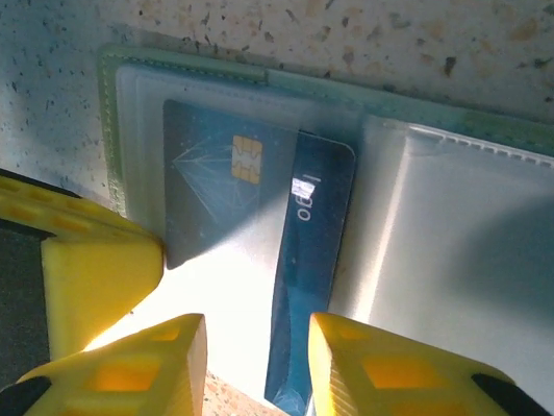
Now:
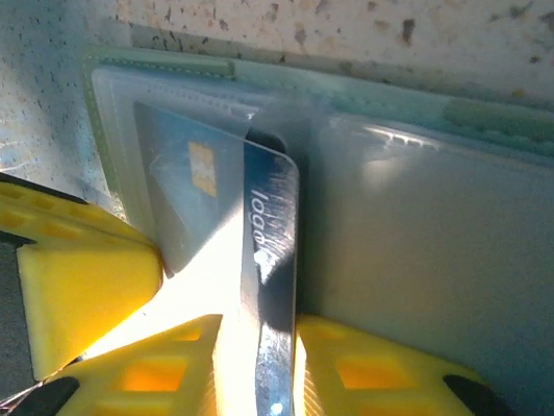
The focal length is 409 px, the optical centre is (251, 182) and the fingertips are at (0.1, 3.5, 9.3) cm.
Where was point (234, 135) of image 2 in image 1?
[290, 129]
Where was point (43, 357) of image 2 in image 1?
[60, 346]
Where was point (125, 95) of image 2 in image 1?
[154, 93]
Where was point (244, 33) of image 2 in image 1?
[290, 47]
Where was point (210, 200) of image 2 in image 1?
[251, 188]
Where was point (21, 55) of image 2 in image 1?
out of view
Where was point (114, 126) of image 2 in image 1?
[132, 122]
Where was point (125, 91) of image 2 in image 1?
[155, 89]
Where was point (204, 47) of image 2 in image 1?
[243, 54]
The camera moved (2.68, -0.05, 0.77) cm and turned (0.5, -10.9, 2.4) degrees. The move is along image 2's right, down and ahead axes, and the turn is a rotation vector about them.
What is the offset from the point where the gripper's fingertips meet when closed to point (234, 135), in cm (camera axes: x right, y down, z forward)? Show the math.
Same point in image 1: (290, 129)
Lens distortion: small
With the camera's turn undone = (290, 129) rotated by (-0.5, 10.9, -2.4) degrees = (369, 127)
Shift in x = 369 - 234 = 135 px
Pixels from centre = 369 - 251 = 118 px
Depth = (focal length · move right - pixels from centre · move ahead) / shift = (409 · 2.68 - 118 · 0.77) / 135 = (1096.12 - 90.86) / 135 = 1005.26 / 135 = 7.4 cm
Right of the camera = (x - centre x) · depth / focal length = (234 - 251) · 7.4 / 409 = -0.3 cm
Down from the camera = (y - centre y) · depth / focal length = (135 - 182) · 7.4 / 409 = -0.9 cm
Offset = (right, down, depth) - fingertips = (-0.3, -0.9, 7.4) - (0.1, 3.5, 9.3) = (-0.4, -4.4, -1.9) cm
Between the fingers? no
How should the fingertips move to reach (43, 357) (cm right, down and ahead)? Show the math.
Same point in image 1: (60, 346)
Lens distortion: small
With the camera's turn undone = (60, 346) rotated by (-0.5, 10.9, -2.4) degrees = (154, 345)
Shift in x = 154 - 43 = 111 px
Pixels from centre = 154 - 251 = -97 px
Depth = (focal length · move right - pixels from centre · move ahead) / shift = (409 · 2.68 - (-97) · 0.77) / 111 = (1096.12 - (-74.69)) / 111 = 1170.81 / 111 = 10.5 cm
Right of the camera = (x - centre x) · depth / focal length = (43 - 251) · 10.5 / 409 = -5.3 cm
Down from the camera = (y - centre y) · depth / focal length = (357 - 182) · 10.5 / 409 = 4.5 cm
Offset = (right, down, depth) - fingertips = (-5.3, 4.5, 10.5) - (0.1, 3.5, 9.3) = (-5.4, 1.0, 1.2) cm
Between the fingers? no
